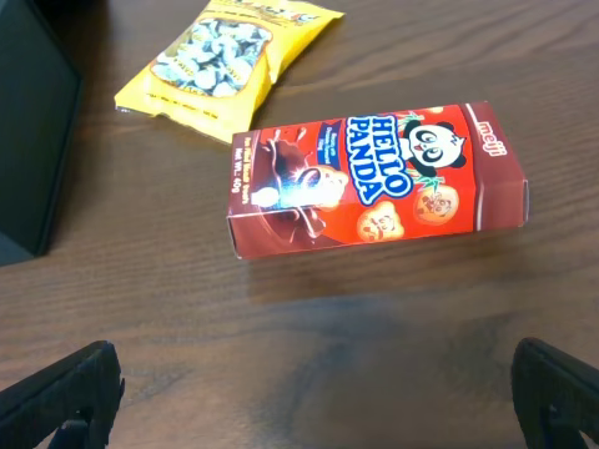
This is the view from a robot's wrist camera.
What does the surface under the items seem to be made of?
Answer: It seems to be made of wood.
What distance separates point (x=582, y=44) from the camera?
Answer: 28.2 cm
Can you tell how far point (x=382, y=201) is from the camera?
Answer: 18.5 cm
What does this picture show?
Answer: A snack box and a packet lie on a brown wooden surface, with dark gripper fingers at the lower corners and a dark object at the left edge.
Am I right that point (x=366, y=356) is closer to the camera than point (x=539, y=31), or not?
Answer: yes
which one closer to camera, the red box located at (x=376, y=181) or the yellow packet located at (x=226, y=56)?
Answer: the red box
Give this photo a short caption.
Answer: Snacks on a tabletop
